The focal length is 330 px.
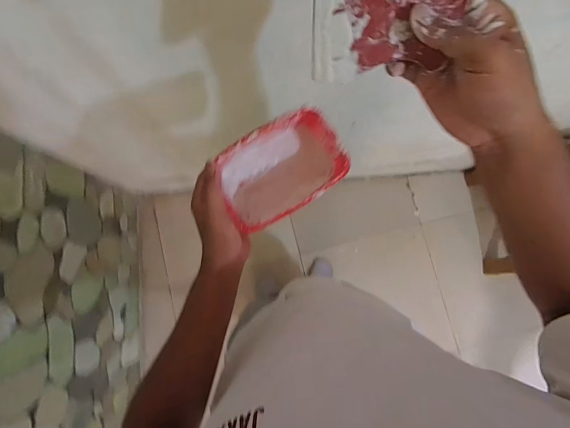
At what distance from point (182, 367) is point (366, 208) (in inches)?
54.81

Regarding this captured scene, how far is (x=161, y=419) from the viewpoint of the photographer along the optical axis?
36.0cm

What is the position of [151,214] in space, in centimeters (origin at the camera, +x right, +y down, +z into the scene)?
(-61.2, 0.3, 150.8)

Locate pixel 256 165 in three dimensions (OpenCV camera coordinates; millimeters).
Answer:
(-39, -67, 457)

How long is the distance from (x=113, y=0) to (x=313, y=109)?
306 mm

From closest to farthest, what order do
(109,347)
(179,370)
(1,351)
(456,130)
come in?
1. (456,130)
2. (179,370)
3. (1,351)
4. (109,347)

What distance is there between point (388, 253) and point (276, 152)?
1343 millimetres

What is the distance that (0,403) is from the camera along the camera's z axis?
2.247 ft

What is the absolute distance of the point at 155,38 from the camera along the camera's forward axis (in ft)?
1.64

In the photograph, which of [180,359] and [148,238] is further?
[148,238]

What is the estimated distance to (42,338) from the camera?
827 millimetres

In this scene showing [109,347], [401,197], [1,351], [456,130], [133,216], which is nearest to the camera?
[456,130]

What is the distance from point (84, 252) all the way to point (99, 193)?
0.25 meters

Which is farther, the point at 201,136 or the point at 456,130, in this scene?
the point at 201,136

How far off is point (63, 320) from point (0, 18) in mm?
767

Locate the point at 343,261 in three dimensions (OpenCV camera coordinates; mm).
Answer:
(296, 238, 1669)

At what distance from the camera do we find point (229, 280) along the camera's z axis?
407 millimetres

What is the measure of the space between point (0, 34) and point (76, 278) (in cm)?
73.2

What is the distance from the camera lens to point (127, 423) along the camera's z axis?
0.36 metres

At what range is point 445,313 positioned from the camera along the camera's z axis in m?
1.56

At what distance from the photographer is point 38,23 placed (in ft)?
1.50

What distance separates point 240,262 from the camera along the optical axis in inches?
16.25

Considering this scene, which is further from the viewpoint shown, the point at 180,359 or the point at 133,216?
the point at 133,216
